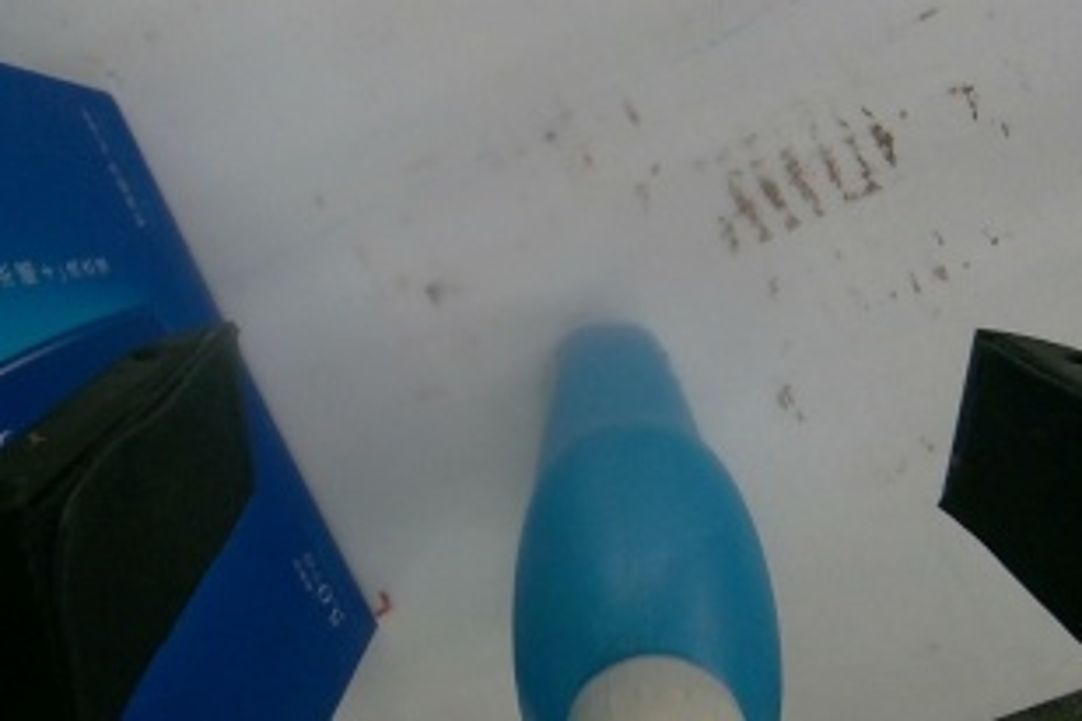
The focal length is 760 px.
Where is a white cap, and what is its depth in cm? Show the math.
Pixel: (649, 687)
Edges: (586, 687), (726, 687)
Apparent size = 726 − 586 = 140 px
Actual size ≈ 2.4 cm
Distance from the camera = focal length × actual size / apparent size = 760 × 2.4 / 140 = 13.0 cm
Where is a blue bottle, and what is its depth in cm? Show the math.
Pixel: (646, 607)
Edges: (526, 523), (751, 523)
Apparent size = 751 − 526 = 225 px
Actual size ≈ 4.4 cm
Distance from the camera = focal length × actual size / apparent size = 760 × 4.4 / 225 = 14.9 cm
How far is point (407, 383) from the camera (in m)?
0.308
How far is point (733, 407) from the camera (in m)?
0.301
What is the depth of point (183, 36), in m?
0.296
